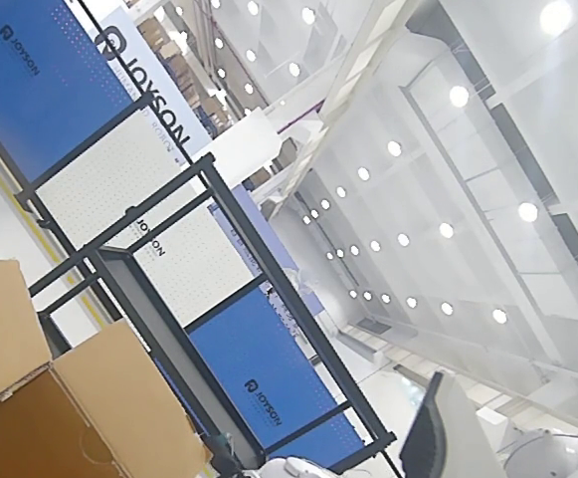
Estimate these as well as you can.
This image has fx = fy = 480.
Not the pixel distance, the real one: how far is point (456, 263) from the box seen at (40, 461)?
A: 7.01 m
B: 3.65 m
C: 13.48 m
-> A
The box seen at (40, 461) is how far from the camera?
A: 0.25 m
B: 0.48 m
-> B
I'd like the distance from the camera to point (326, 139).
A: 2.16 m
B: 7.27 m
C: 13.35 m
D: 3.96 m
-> B
